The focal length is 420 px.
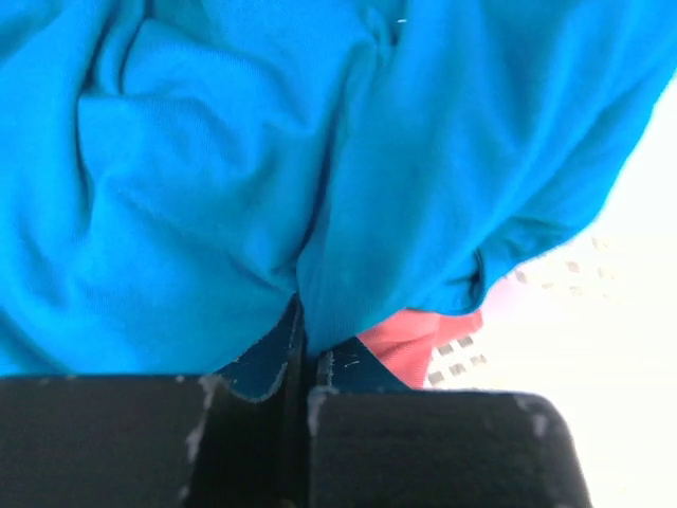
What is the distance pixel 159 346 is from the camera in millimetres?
152

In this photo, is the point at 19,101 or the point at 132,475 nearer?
the point at 132,475

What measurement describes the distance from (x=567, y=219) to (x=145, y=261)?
16.1 cm

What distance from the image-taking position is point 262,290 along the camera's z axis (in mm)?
155

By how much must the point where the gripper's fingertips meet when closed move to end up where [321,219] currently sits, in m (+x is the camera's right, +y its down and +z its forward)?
(0.000, -0.031, 0.002)

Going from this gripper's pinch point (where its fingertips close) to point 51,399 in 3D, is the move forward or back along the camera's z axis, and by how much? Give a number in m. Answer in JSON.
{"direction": "back", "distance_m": 0.117}

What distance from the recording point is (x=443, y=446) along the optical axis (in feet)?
0.100

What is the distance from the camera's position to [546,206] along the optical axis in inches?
6.19

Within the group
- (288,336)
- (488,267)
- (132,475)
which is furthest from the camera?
(488,267)

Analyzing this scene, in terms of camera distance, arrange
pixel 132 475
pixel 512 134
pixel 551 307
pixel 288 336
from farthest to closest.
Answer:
pixel 551 307, pixel 512 134, pixel 288 336, pixel 132 475

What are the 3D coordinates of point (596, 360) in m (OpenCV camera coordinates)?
(0.158, 0.063, 0.251)

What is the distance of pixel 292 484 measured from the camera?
0.235ft

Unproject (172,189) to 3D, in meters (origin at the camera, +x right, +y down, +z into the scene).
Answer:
(-0.059, -0.024, 0.148)

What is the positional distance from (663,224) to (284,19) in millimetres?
233

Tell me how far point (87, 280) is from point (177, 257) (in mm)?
33

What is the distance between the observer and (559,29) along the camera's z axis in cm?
13.5

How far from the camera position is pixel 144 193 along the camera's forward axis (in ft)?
0.486

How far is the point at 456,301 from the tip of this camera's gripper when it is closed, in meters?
0.054

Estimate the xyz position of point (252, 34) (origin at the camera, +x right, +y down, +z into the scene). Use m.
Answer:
(-0.030, -0.078, 0.145)

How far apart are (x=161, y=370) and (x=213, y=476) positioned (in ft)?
0.419

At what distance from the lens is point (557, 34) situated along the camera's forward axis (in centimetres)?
13.5

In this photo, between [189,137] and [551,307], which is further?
[551,307]

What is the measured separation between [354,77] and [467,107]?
0.040m

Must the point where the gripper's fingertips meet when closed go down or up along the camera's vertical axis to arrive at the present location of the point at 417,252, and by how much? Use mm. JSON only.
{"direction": "up", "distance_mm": 19}

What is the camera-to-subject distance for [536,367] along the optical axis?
248 millimetres

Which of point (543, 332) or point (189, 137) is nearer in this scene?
point (189, 137)

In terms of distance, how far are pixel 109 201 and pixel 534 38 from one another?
6.23 inches
